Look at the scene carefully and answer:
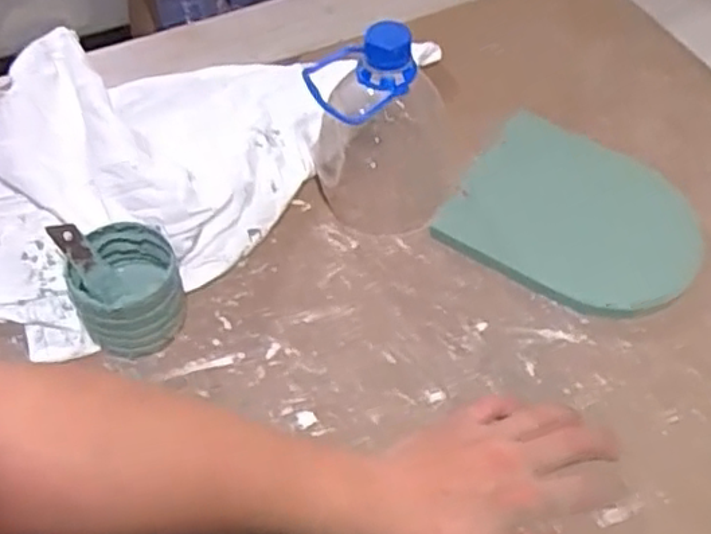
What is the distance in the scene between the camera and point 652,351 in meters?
0.516

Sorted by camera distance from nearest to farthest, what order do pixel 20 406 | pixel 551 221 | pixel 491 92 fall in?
1. pixel 20 406
2. pixel 551 221
3. pixel 491 92

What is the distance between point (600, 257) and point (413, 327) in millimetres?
152

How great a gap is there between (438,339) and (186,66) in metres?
0.352

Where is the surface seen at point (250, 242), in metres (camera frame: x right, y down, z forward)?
(-0.075, -0.017, 0.548)

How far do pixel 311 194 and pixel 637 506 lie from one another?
1.023 ft

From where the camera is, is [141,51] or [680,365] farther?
[141,51]

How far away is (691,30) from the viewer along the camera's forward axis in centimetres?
74.7

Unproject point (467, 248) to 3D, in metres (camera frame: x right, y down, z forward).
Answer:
(0.081, -0.014, 0.562)

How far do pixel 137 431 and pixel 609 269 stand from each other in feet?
1.229

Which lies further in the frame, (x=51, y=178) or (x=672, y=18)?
(x=672, y=18)

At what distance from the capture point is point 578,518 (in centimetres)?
44.2

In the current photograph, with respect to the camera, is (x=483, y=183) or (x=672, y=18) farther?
(x=672, y=18)

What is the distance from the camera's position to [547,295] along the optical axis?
0.539 m

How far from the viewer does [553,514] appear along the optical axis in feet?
1.394

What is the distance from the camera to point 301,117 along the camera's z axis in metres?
0.620

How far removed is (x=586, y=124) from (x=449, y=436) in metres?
0.321

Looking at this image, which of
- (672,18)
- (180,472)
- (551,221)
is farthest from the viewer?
(672,18)

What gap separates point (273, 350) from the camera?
0.508m

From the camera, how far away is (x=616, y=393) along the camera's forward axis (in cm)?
49.5

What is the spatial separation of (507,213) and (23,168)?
349 mm

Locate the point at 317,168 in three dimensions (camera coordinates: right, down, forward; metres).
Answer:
(-0.028, -0.072, 0.571)

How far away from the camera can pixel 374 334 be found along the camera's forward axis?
0.518 meters
